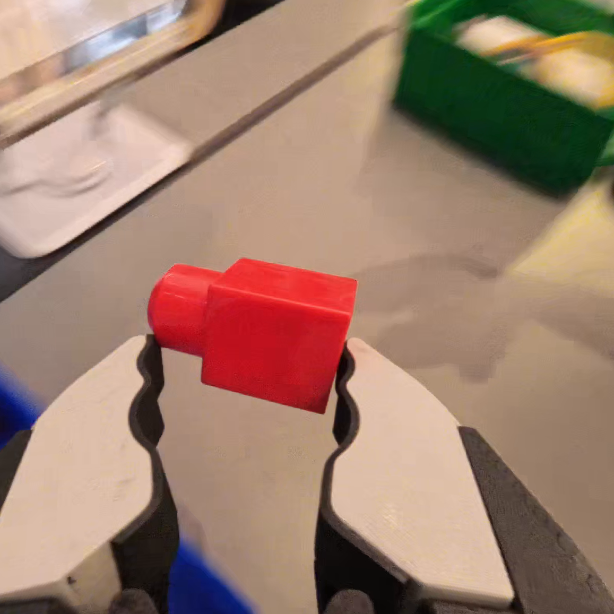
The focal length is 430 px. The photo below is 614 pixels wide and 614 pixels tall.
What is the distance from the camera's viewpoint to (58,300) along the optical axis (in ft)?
1.281

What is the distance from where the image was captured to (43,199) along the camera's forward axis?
0.457 metres

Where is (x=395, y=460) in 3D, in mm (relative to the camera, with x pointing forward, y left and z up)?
(83, -16, -31)

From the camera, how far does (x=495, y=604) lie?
0.059m

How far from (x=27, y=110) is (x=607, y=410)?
548 millimetres

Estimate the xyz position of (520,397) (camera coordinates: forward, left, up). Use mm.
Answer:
(410, -189, -89)

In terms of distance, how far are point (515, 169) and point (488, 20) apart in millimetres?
201

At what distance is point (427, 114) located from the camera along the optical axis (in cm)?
63.1

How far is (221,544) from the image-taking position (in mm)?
289

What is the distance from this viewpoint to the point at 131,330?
38.4 cm

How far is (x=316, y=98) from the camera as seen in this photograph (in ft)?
2.109

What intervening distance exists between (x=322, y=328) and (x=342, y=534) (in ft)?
0.178

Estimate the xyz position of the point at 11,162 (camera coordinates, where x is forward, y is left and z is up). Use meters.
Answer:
(0.476, 0.341, 0.160)

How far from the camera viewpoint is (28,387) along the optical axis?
334mm

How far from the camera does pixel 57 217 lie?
0.445 meters

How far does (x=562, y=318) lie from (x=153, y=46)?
465mm

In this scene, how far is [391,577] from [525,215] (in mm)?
567
